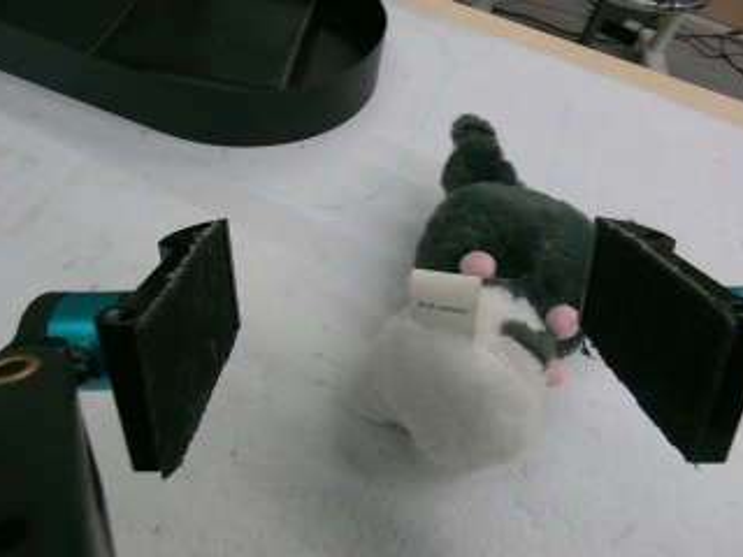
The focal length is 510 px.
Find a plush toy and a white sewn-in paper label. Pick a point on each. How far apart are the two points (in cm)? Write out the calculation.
Plush toy: at (449, 386), depth ≈ 12.8 cm
White sewn-in paper label: at (442, 291), depth ≈ 12.7 cm
Difference in the image plane ≈ 2.4 cm
Depth difference = 12.8 - 12.7 = 0.1 cm
Total distance = sqrt(difference in the image plane^2 + depth difference^2) = sqrt(2.4^2 + 0.1^2) = 2.4 cm
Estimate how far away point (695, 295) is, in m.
0.08
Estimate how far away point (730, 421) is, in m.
0.08
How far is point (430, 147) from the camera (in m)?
0.26
